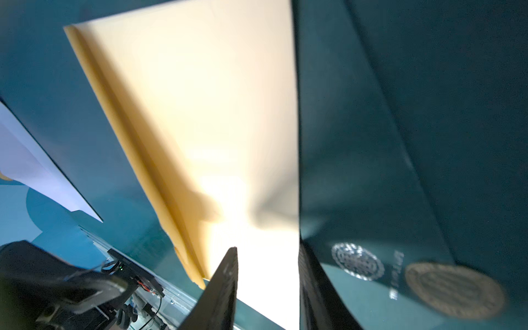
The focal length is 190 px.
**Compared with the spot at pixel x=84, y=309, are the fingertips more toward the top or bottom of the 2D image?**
top

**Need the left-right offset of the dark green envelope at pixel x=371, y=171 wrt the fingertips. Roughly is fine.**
3 centimetres to the right

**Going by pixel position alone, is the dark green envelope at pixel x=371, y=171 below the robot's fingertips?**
no

